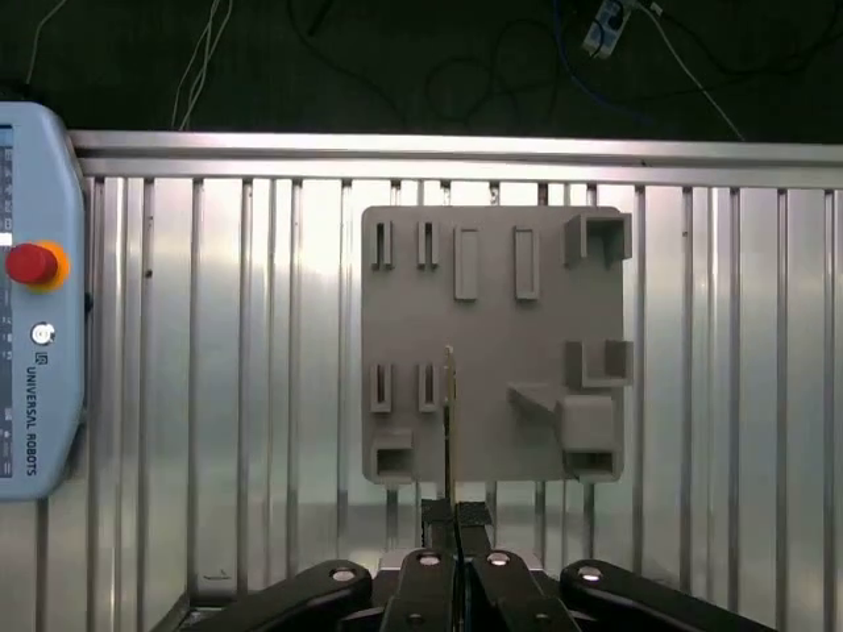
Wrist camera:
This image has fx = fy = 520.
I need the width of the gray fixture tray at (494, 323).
Roughly 20cm.
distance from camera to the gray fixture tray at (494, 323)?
About 41cm from the camera.
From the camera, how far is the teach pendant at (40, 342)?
I'd say 38cm.
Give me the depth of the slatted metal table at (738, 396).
Roughly 42cm.
